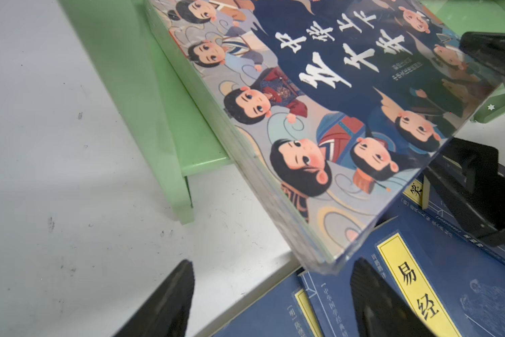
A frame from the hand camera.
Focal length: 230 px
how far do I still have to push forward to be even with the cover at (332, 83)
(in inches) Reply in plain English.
About 3.2 inches, forward only.
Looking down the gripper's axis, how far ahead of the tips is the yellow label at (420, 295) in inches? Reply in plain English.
The yellow label at (420, 295): 2.6 inches.
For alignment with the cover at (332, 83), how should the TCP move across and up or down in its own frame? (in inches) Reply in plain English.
The sideways and vertical offset from the gripper's axis to the cover at (332, 83) is 1.6 inches to the right and 2.1 inches up.
